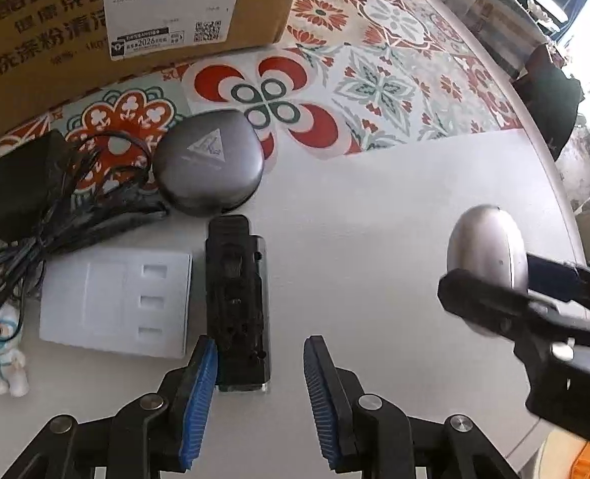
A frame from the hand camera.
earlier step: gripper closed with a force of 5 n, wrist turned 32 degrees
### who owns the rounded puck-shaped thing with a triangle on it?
i can't tell who owns it from the photo.

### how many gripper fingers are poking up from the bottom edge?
there are two gripper fingers.

### Find the distance between the white plastic tray near x=115, y=301 and the camera.
11.8 cm

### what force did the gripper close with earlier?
5 n

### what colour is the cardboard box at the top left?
brown

